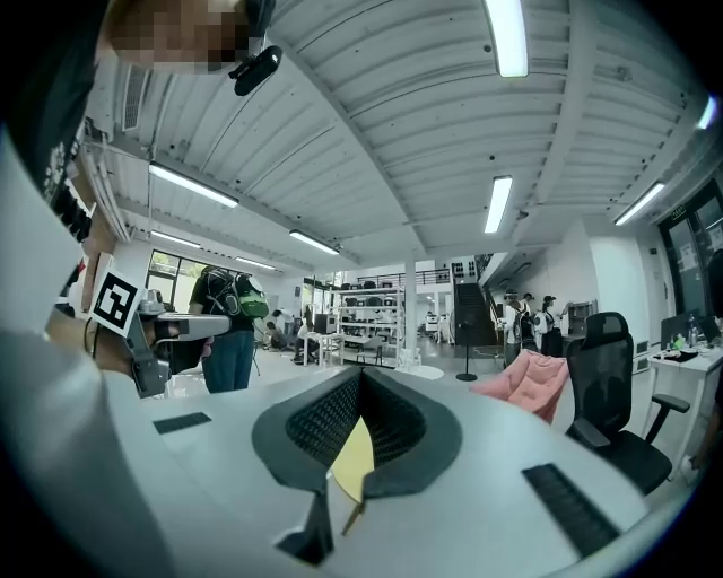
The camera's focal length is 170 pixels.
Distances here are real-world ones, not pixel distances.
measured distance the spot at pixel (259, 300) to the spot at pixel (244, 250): 3.63 m
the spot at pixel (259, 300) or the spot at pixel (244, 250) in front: The spot at pixel (259, 300)
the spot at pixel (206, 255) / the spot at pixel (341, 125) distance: 5.88 m
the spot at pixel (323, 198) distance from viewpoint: 2.41 m
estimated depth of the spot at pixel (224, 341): 1.18 m
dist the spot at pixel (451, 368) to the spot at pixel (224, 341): 3.99 m
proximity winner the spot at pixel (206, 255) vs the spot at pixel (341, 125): The spot at pixel (341, 125)
